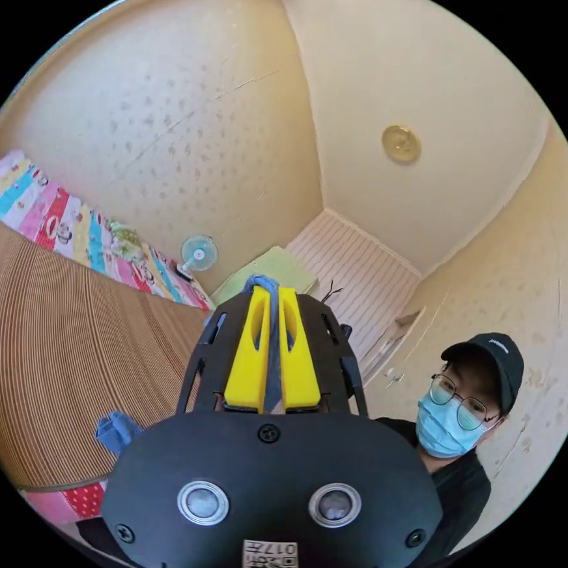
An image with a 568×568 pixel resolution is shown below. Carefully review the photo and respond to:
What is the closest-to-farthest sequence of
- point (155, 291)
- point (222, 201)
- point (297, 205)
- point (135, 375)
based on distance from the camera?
point (135, 375)
point (155, 291)
point (222, 201)
point (297, 205)

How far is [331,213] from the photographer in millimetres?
3725

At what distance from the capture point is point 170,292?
1330 mm

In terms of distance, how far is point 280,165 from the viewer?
222.9 centimetres

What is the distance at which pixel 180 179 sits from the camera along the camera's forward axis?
4.799 ft

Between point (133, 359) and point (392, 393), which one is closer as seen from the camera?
point (133, 359)

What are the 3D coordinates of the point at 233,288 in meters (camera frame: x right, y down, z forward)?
(-0.839, 0.078, 2.972)

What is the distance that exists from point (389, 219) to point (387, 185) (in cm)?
69.2

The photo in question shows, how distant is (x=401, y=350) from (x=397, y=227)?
6.697 feet

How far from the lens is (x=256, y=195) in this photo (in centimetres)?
232.7

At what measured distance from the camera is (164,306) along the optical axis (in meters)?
1.09

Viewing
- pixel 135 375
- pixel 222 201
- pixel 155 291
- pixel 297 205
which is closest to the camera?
pixel 135 375

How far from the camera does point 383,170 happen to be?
201.5 centimetres

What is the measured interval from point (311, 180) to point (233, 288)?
2301mm

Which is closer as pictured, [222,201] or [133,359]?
[133,359]

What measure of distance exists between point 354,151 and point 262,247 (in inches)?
84.54

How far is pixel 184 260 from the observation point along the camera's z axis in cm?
186.3

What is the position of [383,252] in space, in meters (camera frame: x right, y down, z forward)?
(1.963, -0.627, 3.275)

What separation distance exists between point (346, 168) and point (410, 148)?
1169mm

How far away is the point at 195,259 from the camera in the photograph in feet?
6.18

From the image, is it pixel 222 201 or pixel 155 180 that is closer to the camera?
pixel 155 180

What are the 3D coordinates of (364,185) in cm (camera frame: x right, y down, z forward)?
(127.3, -155.6, 250.5)

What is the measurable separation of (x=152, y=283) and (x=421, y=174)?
302.6 cm
